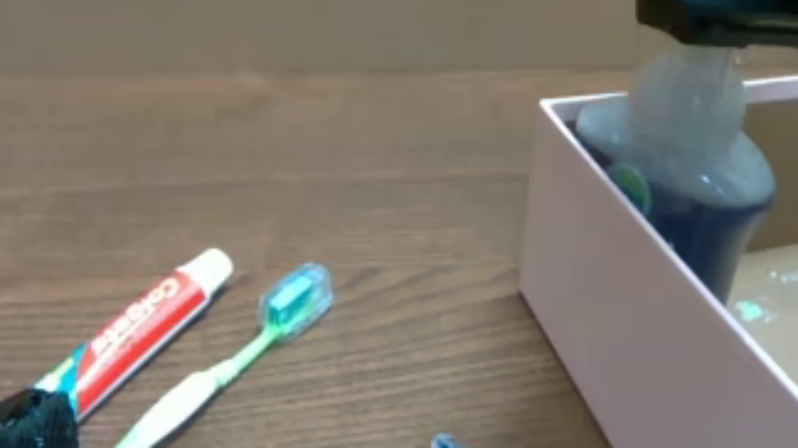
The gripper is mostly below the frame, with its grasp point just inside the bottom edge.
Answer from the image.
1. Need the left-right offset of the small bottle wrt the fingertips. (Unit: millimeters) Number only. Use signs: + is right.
74
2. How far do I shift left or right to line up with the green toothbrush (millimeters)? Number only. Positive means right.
-70
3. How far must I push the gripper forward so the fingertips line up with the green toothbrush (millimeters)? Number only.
216
